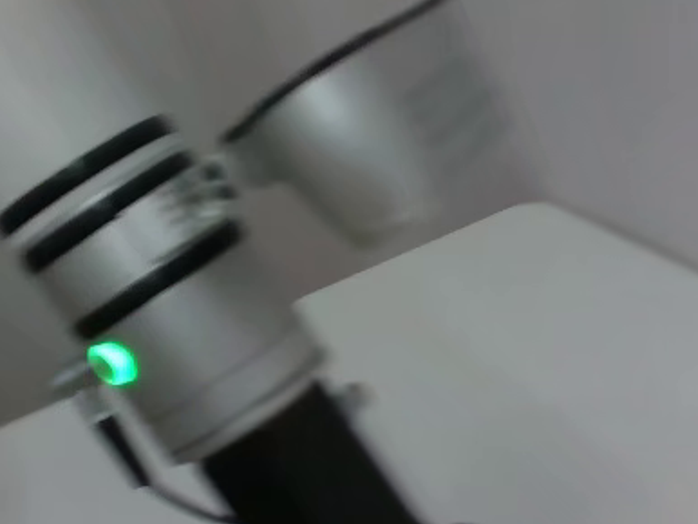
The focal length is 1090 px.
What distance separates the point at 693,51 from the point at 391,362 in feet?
0.784

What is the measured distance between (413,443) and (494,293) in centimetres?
15.0

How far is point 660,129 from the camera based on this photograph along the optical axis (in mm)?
653

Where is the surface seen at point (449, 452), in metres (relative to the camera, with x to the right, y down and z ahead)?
(0.051, 0.098, 0.563)

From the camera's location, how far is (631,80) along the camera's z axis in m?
0.657

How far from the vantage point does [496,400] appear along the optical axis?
0.593m

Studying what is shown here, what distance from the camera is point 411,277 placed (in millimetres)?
740

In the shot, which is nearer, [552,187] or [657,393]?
[657,393]

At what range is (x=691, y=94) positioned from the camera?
0.614 meters

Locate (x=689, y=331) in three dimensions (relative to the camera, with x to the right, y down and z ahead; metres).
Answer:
(0.184, 0.038, 0.606)

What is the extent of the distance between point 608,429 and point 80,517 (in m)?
0.283

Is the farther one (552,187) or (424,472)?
(552,187)

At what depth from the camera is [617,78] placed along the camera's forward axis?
0.668 metres

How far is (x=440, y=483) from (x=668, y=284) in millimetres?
202

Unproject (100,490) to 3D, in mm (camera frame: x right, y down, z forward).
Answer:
(-140, 129, 609)

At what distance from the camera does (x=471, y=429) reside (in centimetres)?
57.6

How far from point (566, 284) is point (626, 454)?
17.1 centimetres

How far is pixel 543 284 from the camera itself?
687 mm

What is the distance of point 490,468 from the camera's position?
0.544m

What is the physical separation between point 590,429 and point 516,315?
12.5 cm
